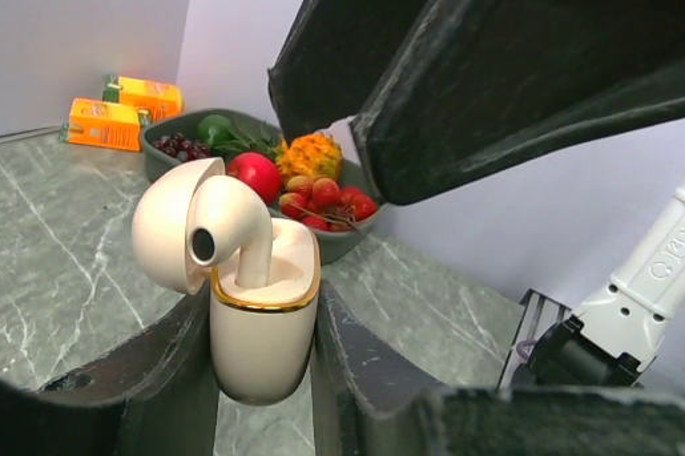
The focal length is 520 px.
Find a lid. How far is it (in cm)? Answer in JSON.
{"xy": [161, 213], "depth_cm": 9.6}
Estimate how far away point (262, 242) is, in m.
0.101
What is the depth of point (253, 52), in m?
0.882
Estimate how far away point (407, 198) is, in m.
0.077
